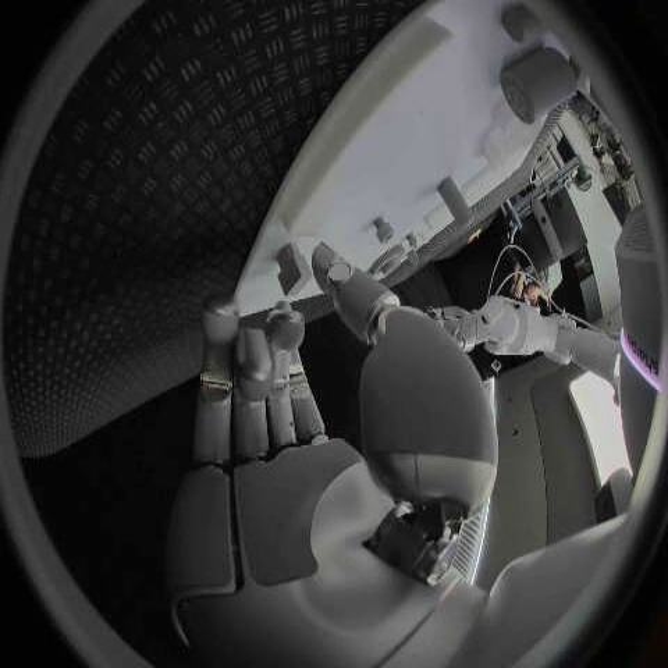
| point-to-point distance the spot at column 375, row 195–the spot at column 373, row 253 (metres) | 0.15 |
| the spot at column 240, row 283 to the spot at column 315, row 226 dist (metres) | 0.07 |
| 3D dist the spot at column 375, row 217 to the spot at column 195, row 215 (metres) | 0.11 |
| measured depth of the spot at column 405, row 237 (metres) | 0.25 |
| camera depth of the spot at column 375, row 217 (metres) | 0.13 |
| lens-to-spot at column 240, row 283 distance (metres) | 0.13 |
